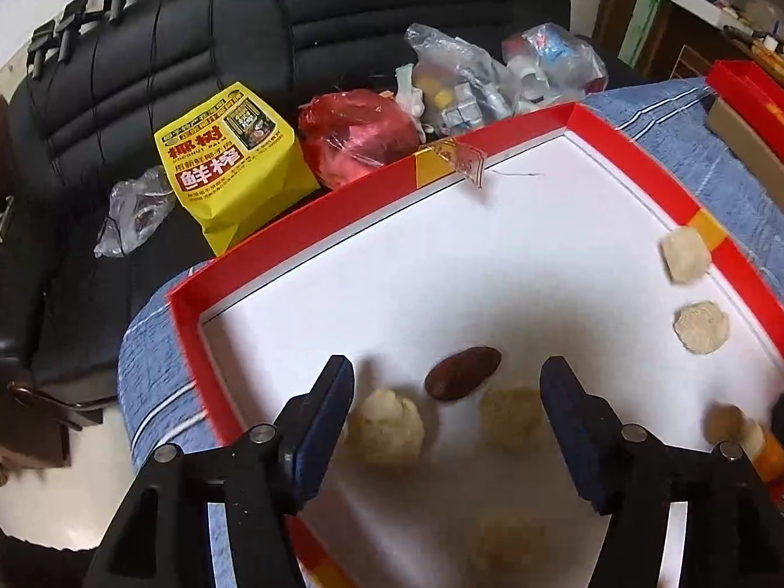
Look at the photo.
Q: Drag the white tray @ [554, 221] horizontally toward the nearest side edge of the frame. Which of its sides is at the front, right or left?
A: right
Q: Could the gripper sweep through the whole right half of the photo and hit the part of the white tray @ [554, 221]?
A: yes
